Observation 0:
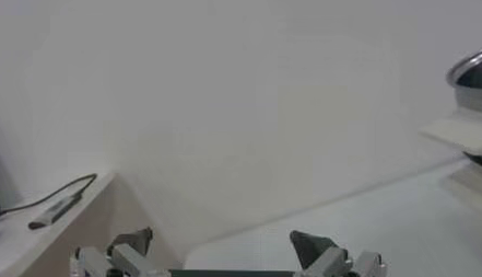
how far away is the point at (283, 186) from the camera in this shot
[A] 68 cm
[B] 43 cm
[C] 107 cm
A
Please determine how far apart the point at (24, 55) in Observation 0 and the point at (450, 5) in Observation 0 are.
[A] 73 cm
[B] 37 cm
A
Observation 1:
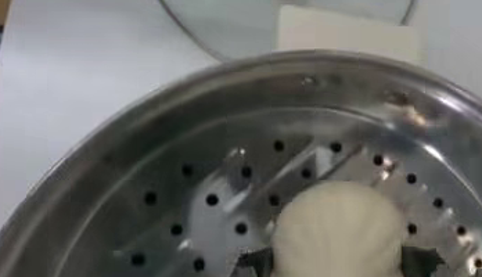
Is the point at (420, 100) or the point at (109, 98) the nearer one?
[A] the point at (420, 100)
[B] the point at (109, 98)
A
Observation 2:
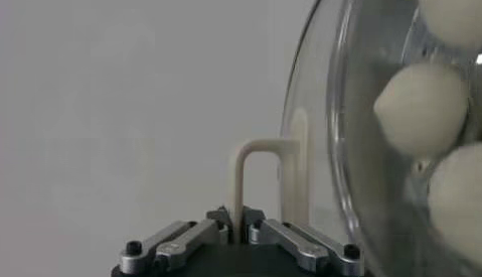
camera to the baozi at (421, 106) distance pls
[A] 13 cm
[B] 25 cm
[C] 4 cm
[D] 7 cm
B
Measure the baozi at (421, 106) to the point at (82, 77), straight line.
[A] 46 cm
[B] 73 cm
A
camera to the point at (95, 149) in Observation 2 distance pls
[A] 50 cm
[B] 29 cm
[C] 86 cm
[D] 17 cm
A
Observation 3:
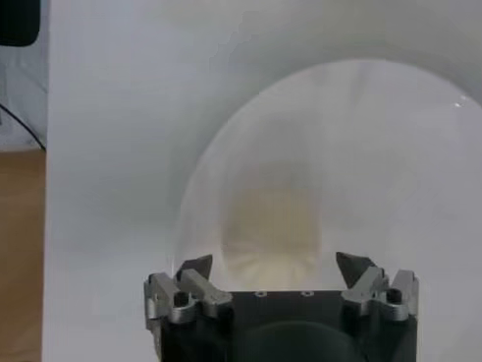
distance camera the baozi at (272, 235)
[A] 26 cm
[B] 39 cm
A
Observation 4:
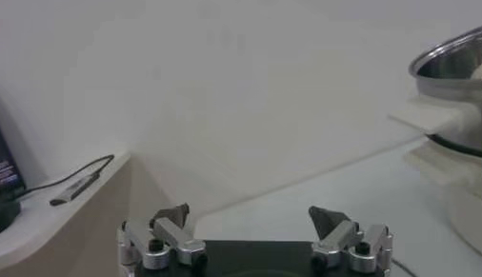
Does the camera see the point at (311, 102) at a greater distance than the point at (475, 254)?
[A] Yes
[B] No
A
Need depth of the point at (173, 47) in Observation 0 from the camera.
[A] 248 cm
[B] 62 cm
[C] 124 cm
B
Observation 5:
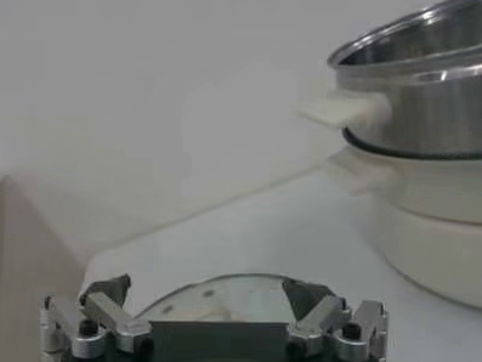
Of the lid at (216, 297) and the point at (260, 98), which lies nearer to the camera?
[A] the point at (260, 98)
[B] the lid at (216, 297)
B
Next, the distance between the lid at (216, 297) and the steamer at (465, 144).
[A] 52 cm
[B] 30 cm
B
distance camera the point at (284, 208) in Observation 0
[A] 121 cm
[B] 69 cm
B
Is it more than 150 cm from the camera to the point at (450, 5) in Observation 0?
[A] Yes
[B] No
B
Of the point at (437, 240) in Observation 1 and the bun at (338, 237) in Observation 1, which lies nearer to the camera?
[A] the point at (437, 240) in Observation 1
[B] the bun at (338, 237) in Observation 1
B
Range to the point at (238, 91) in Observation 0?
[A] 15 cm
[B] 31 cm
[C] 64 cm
C
